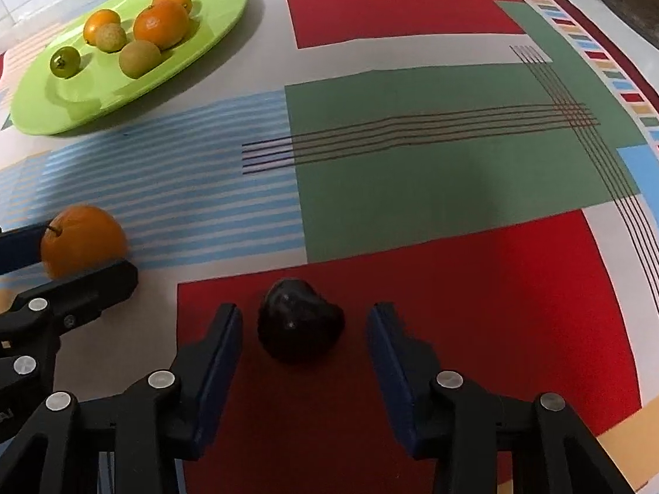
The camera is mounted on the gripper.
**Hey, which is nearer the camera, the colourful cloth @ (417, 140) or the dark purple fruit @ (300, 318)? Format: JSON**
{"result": "dark purple fruit"}

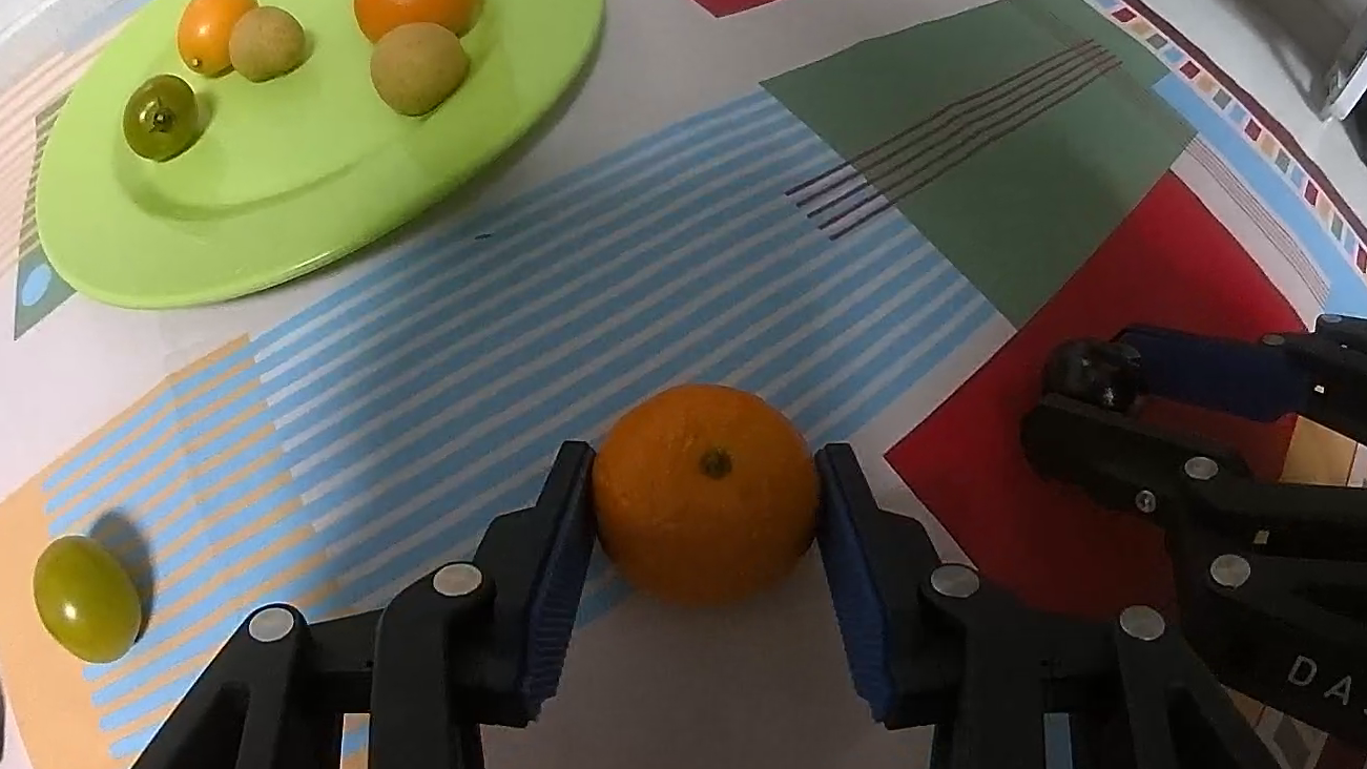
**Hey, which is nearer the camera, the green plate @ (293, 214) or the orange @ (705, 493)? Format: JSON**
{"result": "orange"}

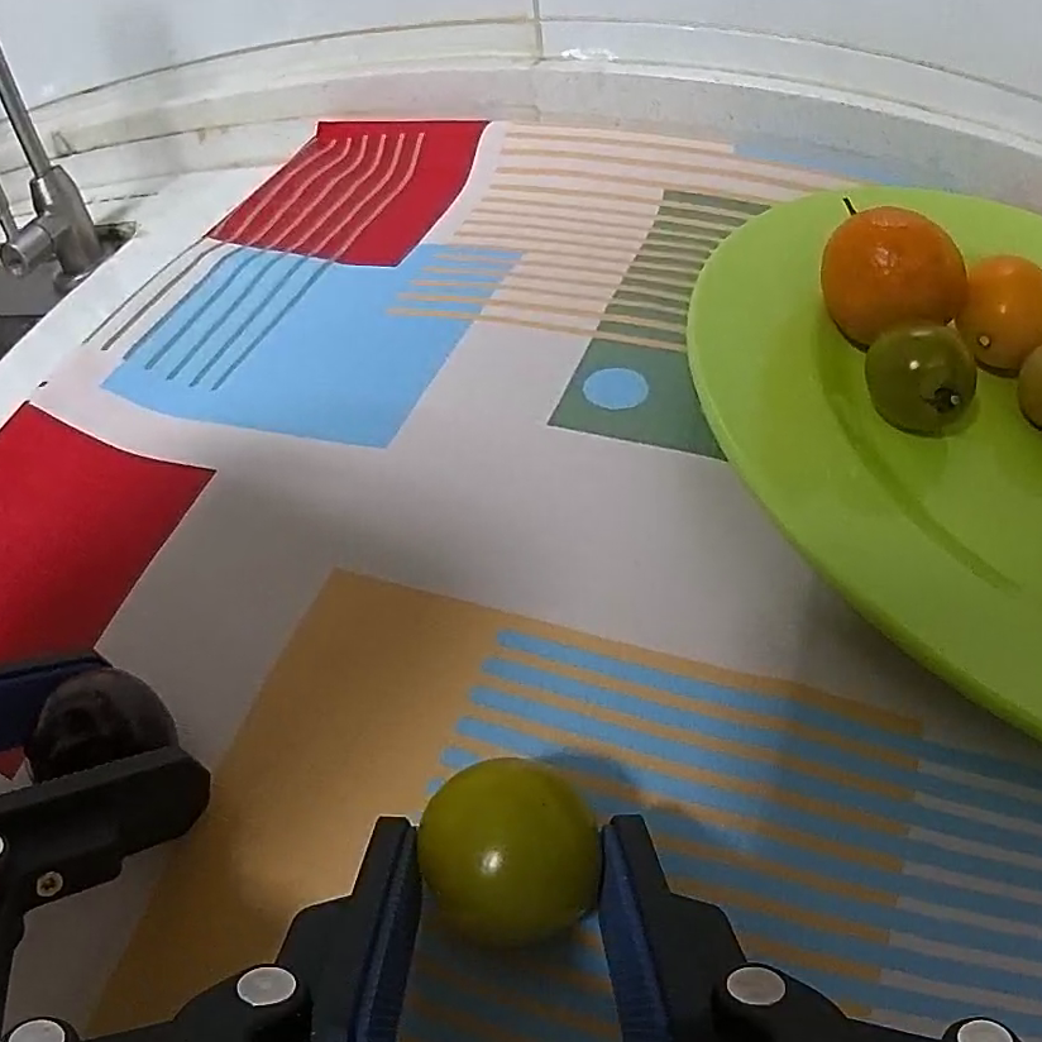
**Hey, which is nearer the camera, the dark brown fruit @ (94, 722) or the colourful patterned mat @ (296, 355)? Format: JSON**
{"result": "dark brown fruit"}

